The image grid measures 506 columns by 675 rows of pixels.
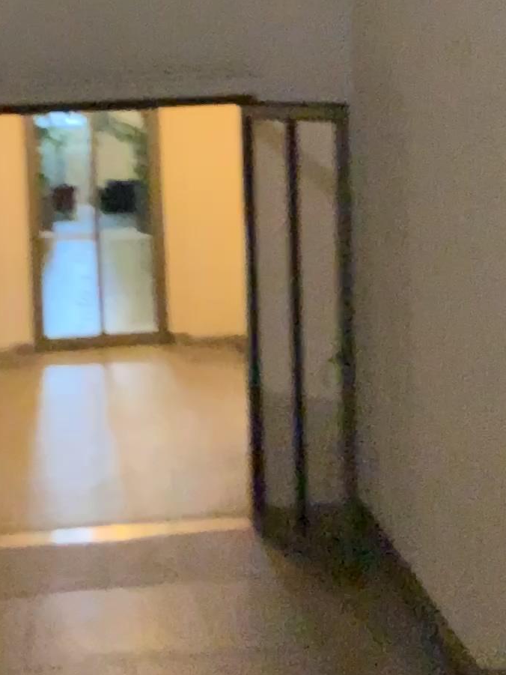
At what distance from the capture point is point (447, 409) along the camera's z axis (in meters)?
4.90

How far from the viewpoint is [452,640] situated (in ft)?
16.2

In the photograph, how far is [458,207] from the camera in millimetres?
4492

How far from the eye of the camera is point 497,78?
3.95 metres

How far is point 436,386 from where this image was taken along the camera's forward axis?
5053 millimetres
